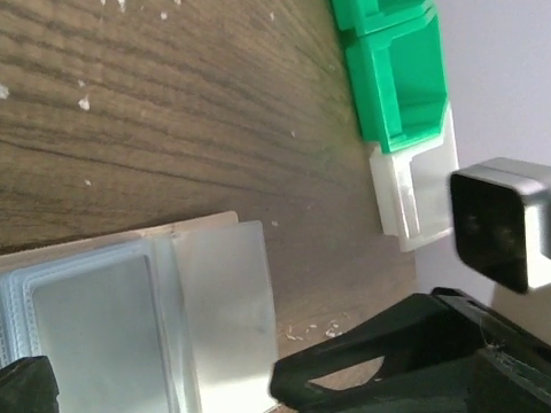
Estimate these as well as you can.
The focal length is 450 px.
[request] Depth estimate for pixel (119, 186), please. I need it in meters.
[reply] 0.183
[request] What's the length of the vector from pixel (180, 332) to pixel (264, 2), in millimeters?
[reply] 237
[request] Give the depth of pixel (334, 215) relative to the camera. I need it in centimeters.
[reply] 40.6
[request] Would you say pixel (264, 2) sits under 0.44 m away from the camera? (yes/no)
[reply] yes
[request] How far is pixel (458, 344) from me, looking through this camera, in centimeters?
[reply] 18.4
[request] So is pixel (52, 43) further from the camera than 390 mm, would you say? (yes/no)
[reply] no
